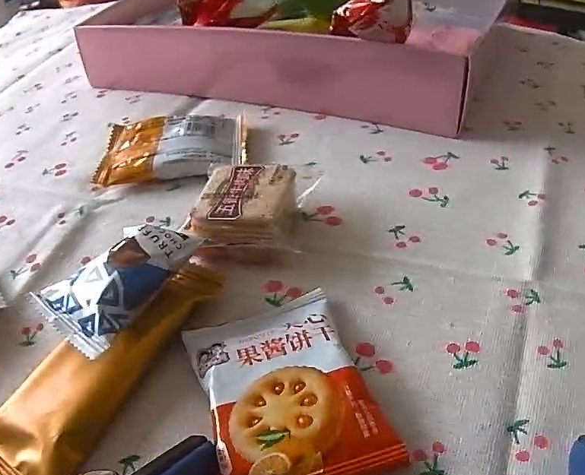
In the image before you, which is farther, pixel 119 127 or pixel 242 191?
pixel 119 127

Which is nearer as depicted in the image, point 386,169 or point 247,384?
point 247,384

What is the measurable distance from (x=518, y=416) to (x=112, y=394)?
0.122m

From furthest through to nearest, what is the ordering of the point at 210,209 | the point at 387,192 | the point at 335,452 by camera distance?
the point at 387,192 > the point at 210,209 > the point at 335,452

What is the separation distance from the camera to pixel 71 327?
0.548 feet

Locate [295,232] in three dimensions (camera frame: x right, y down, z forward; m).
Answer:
(0.001, -0.002, 0.223)

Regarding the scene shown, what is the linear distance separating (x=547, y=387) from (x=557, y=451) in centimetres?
2.3

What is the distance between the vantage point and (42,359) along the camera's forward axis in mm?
187

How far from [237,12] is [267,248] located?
0.176m

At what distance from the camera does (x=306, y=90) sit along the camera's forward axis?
291 mm

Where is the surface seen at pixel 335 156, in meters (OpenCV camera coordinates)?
(0.019, -0.038, 0.263)

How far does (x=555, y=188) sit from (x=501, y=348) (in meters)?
0.096

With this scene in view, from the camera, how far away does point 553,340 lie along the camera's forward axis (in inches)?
6.61

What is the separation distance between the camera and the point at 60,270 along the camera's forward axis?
22.2 cm

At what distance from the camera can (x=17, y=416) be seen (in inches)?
6.17

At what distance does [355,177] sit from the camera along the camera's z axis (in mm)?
249

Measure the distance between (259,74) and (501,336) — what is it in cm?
19.3

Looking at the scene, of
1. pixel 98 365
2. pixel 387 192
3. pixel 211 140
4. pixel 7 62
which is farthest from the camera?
pixel 7 62

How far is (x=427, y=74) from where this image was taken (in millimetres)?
254

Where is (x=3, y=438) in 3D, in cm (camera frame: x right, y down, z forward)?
(-9.3, 5.8, 15.3)

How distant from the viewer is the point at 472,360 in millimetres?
167

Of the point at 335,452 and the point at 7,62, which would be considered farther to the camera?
the point at 7,62

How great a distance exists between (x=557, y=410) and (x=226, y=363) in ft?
0.327
